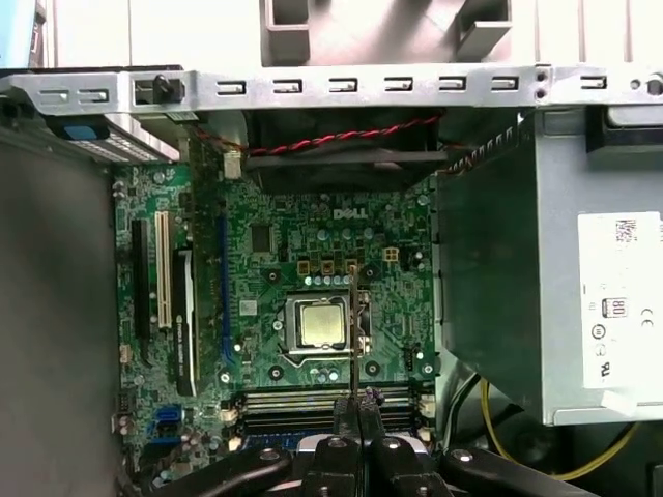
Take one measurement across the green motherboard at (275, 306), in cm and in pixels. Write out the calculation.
Actual size ≈ 24.3 cm
Edges: (119, 310), (432, 303)
Apparent size = √((432 - 119)² + (310 - 303)²) = 313 px
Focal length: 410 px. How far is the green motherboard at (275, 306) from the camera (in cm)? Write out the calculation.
Depth = focal length × actual size / apparent size = 410 × 24.3 / 313 = 31.8 cm
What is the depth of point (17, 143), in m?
0.22
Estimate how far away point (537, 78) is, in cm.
16.8
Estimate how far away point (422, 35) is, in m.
0.33
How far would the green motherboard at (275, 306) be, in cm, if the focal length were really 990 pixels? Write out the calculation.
Depth = focal length × actual size / apparent size = 990 × 24.3 / 313 = 76.9 cm
